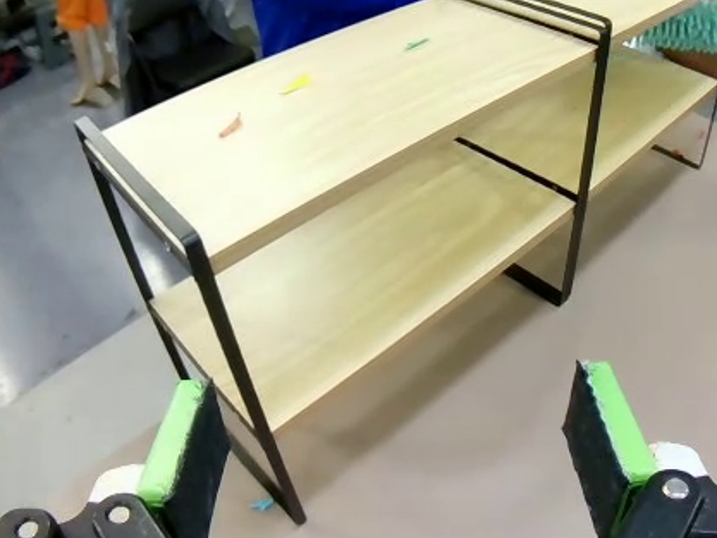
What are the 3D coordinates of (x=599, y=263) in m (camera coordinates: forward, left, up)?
(0.783, -0.317, 0.004)

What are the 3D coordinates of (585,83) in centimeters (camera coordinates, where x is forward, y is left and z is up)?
(80.9, -31.8, 25.9)

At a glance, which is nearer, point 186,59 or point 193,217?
point 193,217

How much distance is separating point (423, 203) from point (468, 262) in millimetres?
100

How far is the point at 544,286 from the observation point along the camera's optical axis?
0.754 metres

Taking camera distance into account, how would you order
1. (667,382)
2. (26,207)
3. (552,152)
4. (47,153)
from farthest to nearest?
1. (47,153)
2. (26,207)
3. (552,152)
4. (667,382)

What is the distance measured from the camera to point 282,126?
43.7 cm

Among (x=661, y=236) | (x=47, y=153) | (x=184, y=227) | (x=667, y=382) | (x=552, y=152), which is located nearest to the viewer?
(x=184, y=227)

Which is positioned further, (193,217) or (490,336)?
(490,336)

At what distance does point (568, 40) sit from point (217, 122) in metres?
0.317

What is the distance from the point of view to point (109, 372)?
1784 mm

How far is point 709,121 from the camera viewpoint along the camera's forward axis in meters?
1.000

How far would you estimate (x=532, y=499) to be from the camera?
0.564 m

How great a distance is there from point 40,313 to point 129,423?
2.289 ft

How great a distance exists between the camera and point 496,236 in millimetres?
602

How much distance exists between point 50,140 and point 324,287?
292.8 centimetres

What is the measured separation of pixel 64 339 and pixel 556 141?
69.80 inches

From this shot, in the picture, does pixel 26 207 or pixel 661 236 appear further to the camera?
pixel 26 207

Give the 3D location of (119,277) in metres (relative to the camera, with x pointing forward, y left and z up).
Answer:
(2.130, 0.857, -0.038)

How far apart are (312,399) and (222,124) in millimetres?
222

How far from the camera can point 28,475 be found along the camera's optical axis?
1.536 metres

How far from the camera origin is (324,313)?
55.1 centimetres

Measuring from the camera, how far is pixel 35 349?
1.906 m
